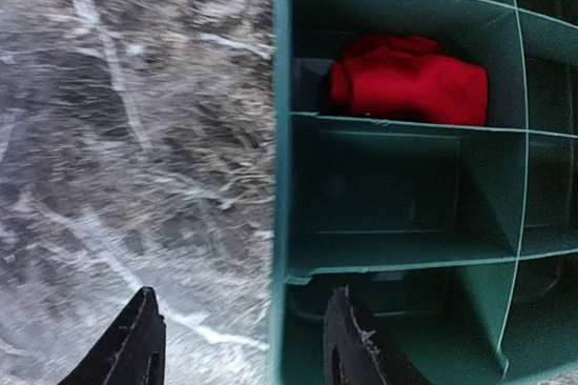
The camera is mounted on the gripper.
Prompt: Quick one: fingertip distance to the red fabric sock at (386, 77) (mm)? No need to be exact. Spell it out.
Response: One hundred twenty-one millimetres

